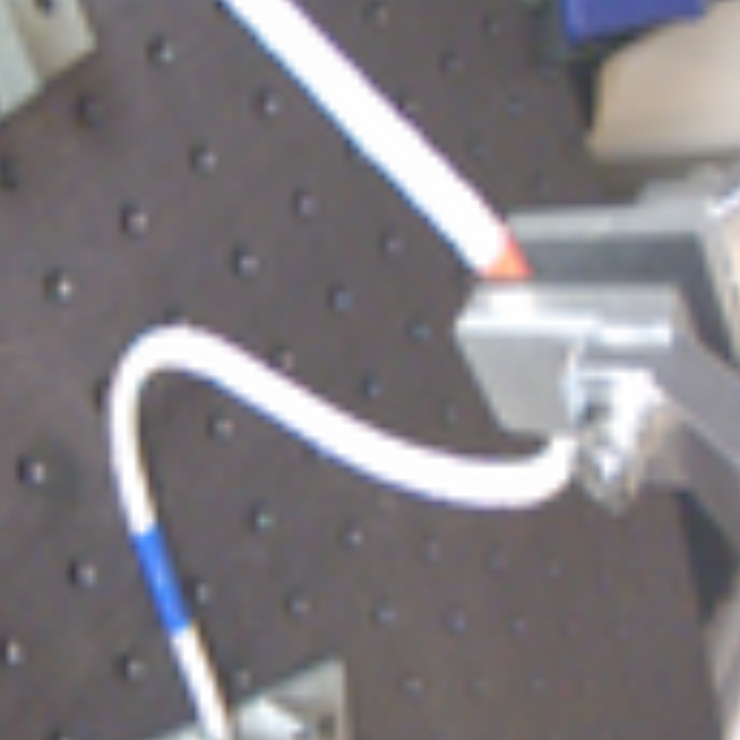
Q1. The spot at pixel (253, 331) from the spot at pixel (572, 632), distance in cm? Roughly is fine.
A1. The real-world distance between the spot at pixel (253, 331) and the spot at pixel (572, 632) is approximately 18 cm.

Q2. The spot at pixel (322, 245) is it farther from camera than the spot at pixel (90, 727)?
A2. yes

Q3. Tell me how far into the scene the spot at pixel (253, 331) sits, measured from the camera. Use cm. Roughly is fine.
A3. Along the camera's viewing axis, the spot at pixel (253, 331) is 26 cm out.

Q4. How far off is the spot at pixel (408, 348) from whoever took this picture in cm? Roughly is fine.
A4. Along the camera's viewing axis, the spot at pixel (408, 348) is 30 cm out.

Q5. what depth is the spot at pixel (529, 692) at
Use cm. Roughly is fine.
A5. The camera sees the spot at pixel (529, 692) at a depth of 35 cm.

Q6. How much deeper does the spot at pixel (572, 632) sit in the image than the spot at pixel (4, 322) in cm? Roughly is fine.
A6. The difference in camera distance, the spot at pixel (572, 632) minus the spot at pixel (4, 322), is 15 cm.

